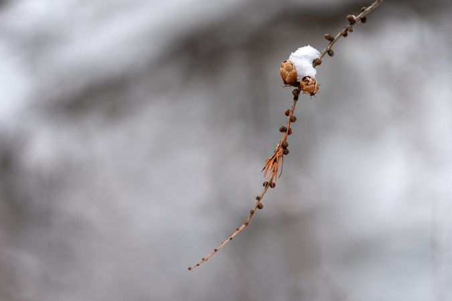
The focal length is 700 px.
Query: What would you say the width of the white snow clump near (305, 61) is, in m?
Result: 0.021 metres
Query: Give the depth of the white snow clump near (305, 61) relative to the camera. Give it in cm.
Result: 49.2 centimetres
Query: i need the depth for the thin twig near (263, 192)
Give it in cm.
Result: 47.5 centimetres
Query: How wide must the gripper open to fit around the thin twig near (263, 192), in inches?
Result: 0.1 inches
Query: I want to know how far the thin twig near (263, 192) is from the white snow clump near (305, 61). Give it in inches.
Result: 3.8 inches
